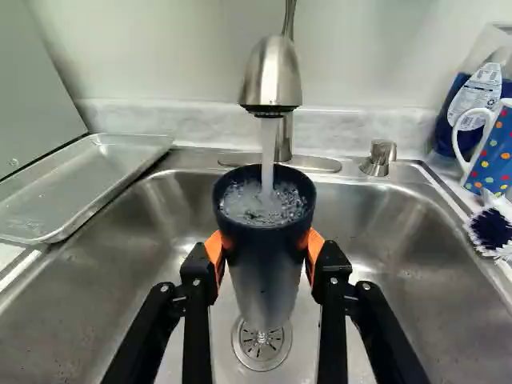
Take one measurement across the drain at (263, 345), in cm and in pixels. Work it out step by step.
True size ≈ 10.5 cm
Opposite edges: (232, 342), (289, 348)
Apparent size = sqrt((289 - 232)^2 + (348 - 342)^2) = 57 px
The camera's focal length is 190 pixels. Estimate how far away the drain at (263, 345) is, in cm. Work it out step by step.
Distance from the camera = focal length * true size / apparent size = 190 * 10.5 / 57 = 35.0 cm
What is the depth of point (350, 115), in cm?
40.9
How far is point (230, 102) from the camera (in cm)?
44.4
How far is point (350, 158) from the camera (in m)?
0.427
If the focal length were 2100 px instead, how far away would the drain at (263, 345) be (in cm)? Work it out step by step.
Distance from the camera = focal length * true size / apparent size = 2100 * 10.5 / 57 = 386.8 cm
